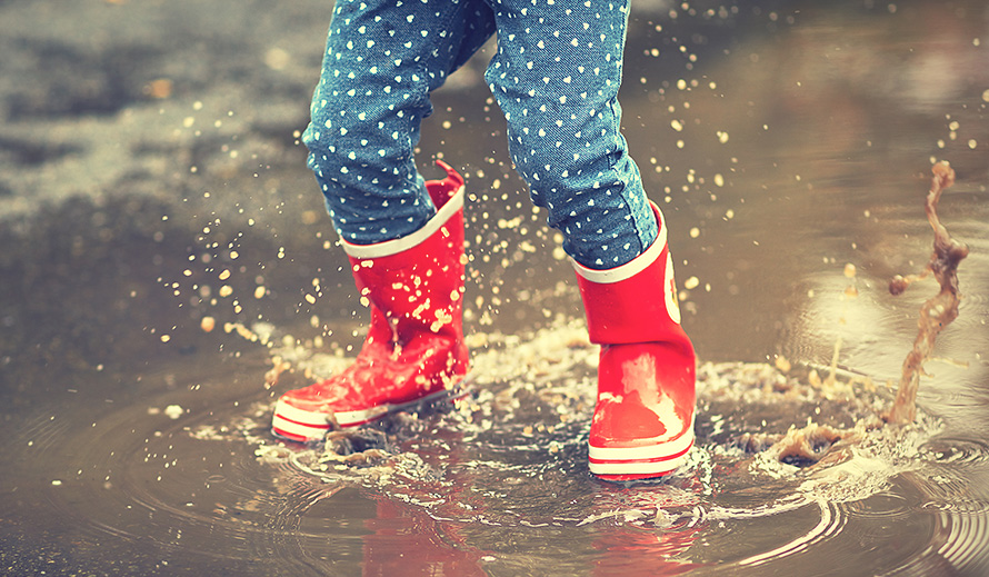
1. How far does the camera sit from the red rubber boot at column 396, row 329? A rough figure will do. Use a full sentence.
The depth of the red rubber boot at column 396, row 329 is 1.4 metres.
2. Let me know the depth of the white logo on boot at column 671, row 291. A rough figure will do. Use a full sentence.
The white logo on boot at column 671, row 291 is at a depth of 1.3 metres.
3. distance camera the white trim on boot at column 409, row 238
A rough figure will do. Use a full sentence.
The white trim on boot at column 409, row 238 appears at a camera distance of 1.3 metres.
4. What is the distance between the surface at column 847, row 219 and the white logo on boot at column 671, row 291, measured point to point? A rough figure will do. Use a full sentence.
A straight line from the surface at column 847, row 219 to the white logo on boot at column 671, row 291 would be 0.5 metres long.
5. What is the distance between the camera and the surface at column 847, row 219? A rough figure will do. Use a full sentence.
From the viewpoint of this photo, the surface at column 847, row 219 is 1.7 metres away.
